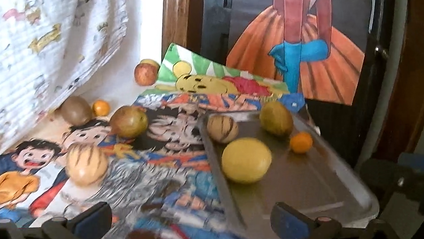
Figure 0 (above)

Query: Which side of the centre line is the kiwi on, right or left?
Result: left
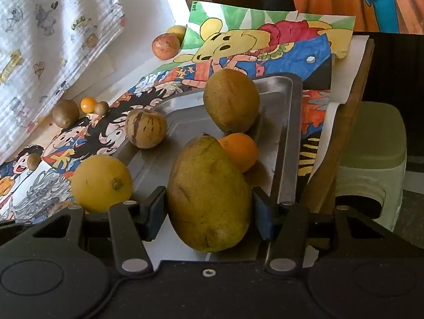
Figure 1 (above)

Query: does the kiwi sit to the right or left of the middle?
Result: left
